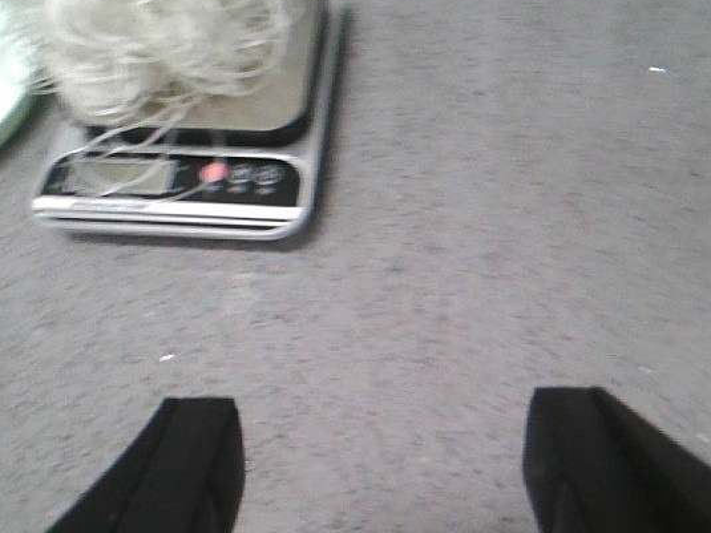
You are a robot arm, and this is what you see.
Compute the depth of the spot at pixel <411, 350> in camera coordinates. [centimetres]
30.7 centimetres.
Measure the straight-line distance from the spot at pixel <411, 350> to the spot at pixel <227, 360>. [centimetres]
8.7 centimetres.
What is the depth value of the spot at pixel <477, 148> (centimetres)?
37.0 centimetres.
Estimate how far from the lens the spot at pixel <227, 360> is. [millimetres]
312 millimetres.
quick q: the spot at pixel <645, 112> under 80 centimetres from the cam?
Yes.
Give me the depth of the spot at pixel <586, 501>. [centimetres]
8.2 centimetres.
